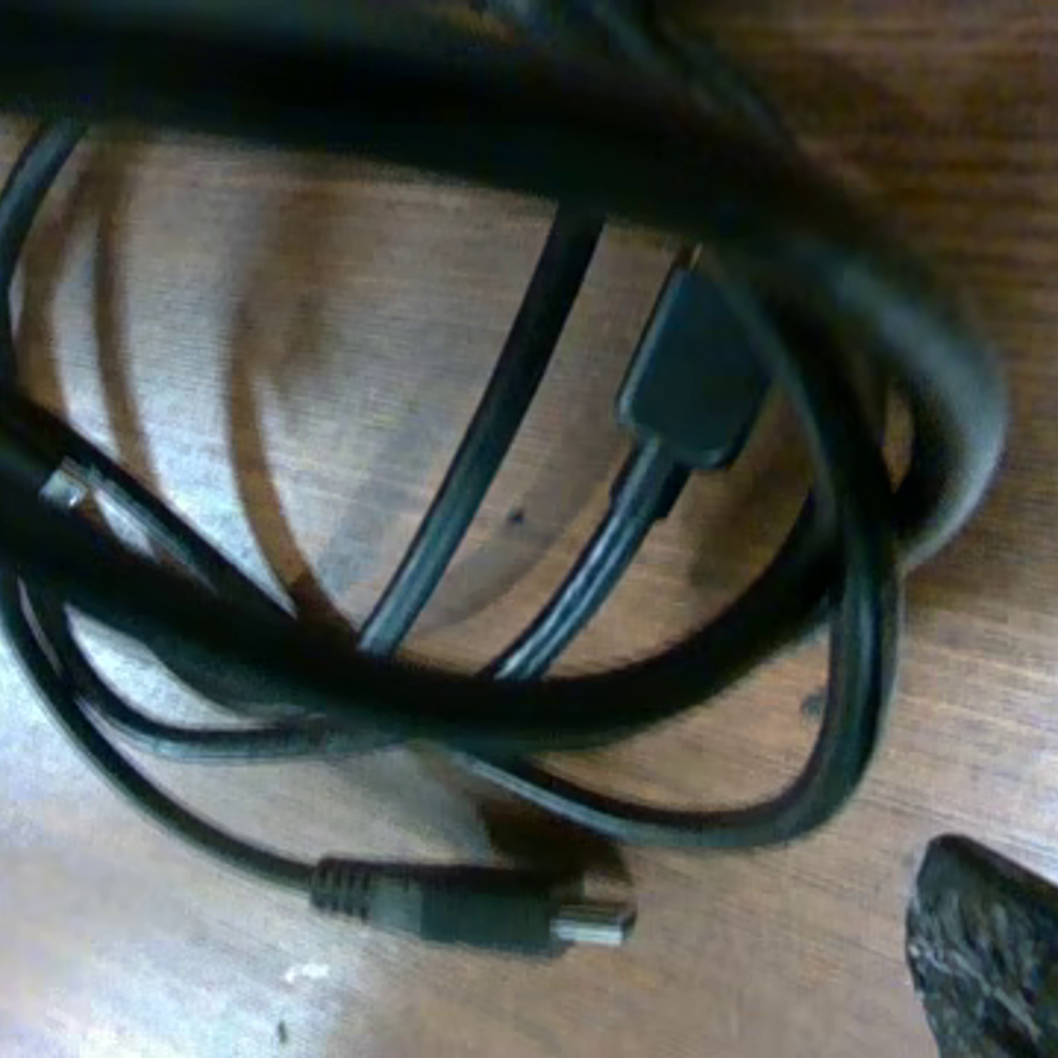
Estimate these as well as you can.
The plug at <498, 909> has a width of 0.012 metres.
